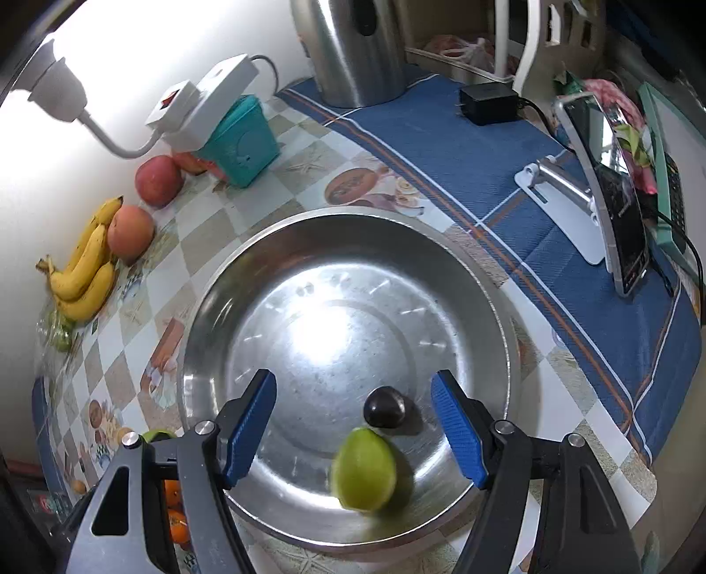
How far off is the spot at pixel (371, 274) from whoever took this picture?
The camera is 203 millimetres from the spot at pixel (371, 274).
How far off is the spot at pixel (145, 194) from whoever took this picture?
The camera is 271 millimetres from the spot at pixel (145, 194).
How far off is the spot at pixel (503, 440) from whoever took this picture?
The camera is 63 millimetres from the spot at pixel (503, 440).
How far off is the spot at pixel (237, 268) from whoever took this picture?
The camera is 199 millimetres from the spot at pixel (237, 268).
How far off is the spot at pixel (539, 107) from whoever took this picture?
The camera is 224 millimetres from the spot at pixel (539, 107).
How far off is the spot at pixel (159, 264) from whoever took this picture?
The camera is 264 millimetres from the spot at pixel (159, 264).
